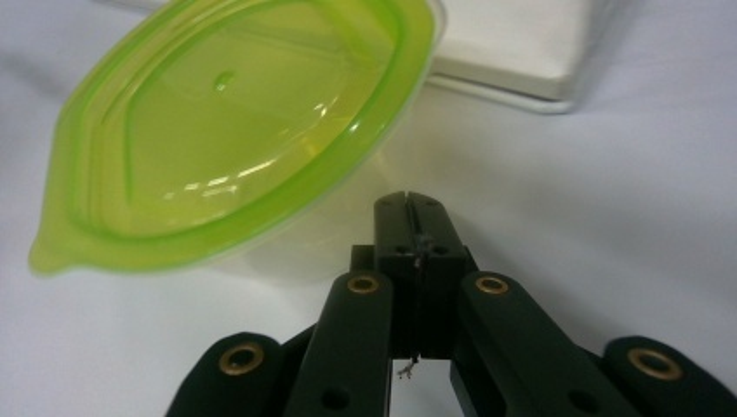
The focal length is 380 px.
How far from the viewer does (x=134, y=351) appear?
0.140 metres

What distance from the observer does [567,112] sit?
0.132 meters

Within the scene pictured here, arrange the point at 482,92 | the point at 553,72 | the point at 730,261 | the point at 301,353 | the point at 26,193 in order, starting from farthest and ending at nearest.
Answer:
the point at 26,193 > the point at 482,92 > the point at 553,72 > the point at 730,261 > the point at 301,353

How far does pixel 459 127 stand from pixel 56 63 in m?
0.315

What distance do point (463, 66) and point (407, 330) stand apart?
10.4cm

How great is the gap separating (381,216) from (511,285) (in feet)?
0.112

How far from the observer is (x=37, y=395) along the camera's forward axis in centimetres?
14.4

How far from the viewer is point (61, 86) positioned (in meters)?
0.264

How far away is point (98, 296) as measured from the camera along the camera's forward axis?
0.520ft

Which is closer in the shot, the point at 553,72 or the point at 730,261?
the point at 730,261

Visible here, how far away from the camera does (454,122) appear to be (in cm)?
14.6

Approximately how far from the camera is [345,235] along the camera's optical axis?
0.122m

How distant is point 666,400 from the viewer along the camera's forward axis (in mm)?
50

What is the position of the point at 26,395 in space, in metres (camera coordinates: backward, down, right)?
(-0.145, 0.072, -0.131)

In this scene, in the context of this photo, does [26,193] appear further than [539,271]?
Yes

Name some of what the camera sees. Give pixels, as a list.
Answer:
- yellow-green lid (235, 131)

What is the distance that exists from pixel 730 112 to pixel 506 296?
10.8 centimetres

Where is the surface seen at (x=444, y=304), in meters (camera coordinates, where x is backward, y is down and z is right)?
(-0.078, 0.020, 0.016)
